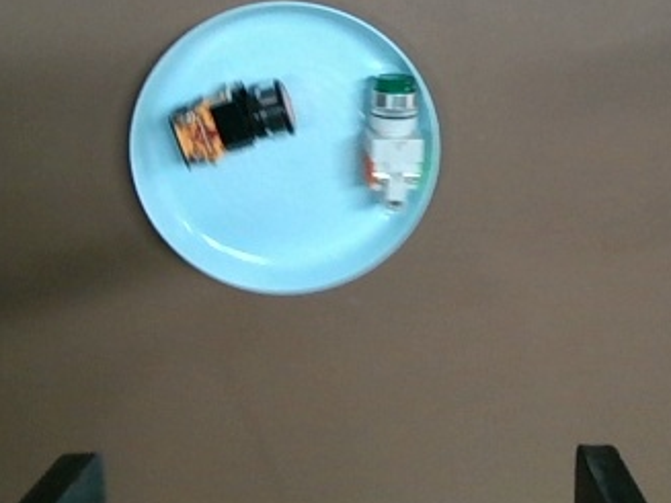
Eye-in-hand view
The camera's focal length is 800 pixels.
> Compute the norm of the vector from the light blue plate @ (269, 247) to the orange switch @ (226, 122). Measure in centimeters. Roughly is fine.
About 9 centimeters.
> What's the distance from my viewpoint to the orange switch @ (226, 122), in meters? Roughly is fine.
About 0.47 meters.
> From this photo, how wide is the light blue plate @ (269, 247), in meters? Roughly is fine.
About 0.19 meters.
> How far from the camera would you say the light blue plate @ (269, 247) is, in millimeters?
About 516 millimeters.
